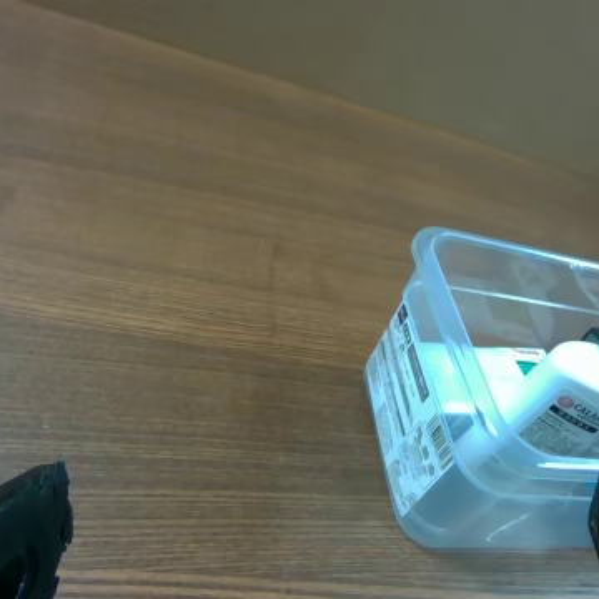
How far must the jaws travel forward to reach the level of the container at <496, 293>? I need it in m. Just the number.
0.204
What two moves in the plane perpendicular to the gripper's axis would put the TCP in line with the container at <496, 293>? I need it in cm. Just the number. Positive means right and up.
[+9.0, -5.7]
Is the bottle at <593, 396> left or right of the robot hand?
right
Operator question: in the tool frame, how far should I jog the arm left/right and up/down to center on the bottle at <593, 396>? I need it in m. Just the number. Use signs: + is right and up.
[+0.108, -0.063]
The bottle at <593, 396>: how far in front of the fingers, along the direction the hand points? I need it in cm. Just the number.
11.4
